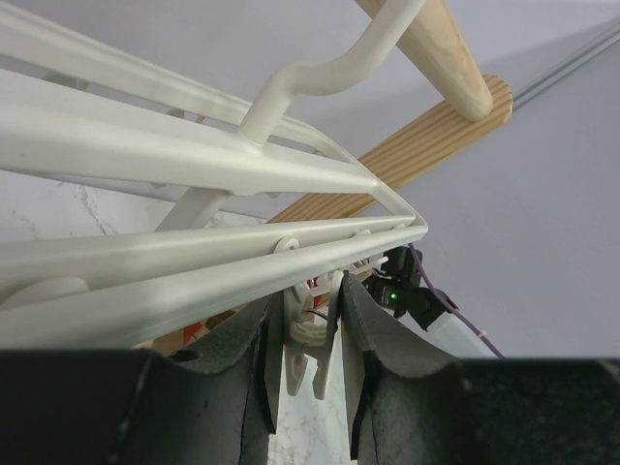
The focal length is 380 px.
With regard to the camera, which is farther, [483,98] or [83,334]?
[483,98]

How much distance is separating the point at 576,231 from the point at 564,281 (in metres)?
0.11

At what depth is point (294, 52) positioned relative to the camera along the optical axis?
56.6 centimetres

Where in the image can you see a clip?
(302, 363)

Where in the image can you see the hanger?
(195,156)

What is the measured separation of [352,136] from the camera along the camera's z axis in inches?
31.77

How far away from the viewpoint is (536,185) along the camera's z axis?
852 millimetres

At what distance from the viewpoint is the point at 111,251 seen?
0.244 ft

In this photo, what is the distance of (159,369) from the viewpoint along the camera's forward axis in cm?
3.9

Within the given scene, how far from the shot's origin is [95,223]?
0.63 m

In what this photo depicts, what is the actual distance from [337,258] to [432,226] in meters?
0.89

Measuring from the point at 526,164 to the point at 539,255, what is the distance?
0.691ft

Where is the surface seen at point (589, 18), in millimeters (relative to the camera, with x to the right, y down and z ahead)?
(529, -416, 727)

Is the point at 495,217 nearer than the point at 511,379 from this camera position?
No

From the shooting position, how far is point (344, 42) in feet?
1.91

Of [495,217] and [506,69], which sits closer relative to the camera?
[506,69]

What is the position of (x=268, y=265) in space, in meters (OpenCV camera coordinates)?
(-0.013, 0.009, 0.103)

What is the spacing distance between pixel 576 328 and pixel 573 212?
0.802ft

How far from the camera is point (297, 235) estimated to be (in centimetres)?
12.8
